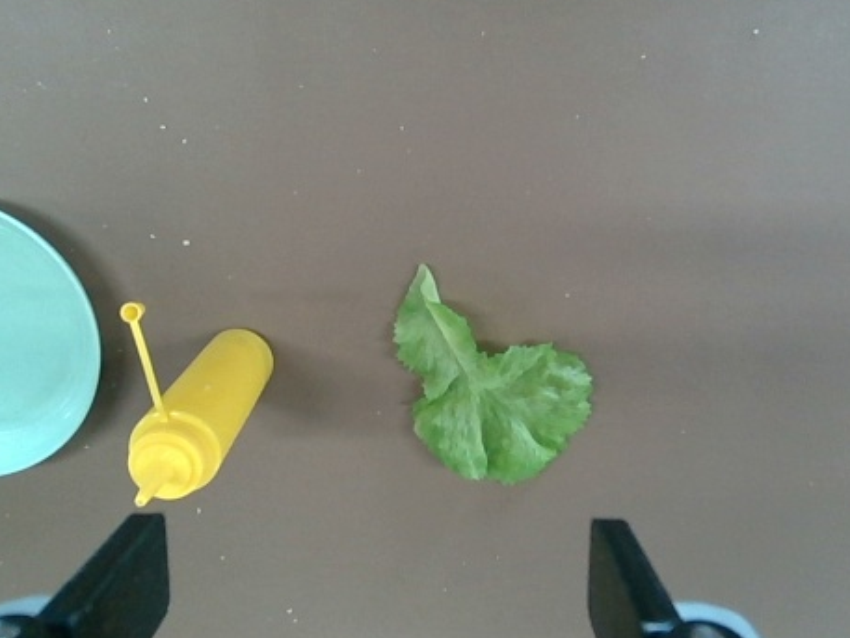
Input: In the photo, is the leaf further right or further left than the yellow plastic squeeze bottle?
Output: right
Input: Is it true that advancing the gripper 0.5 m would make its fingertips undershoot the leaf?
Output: no
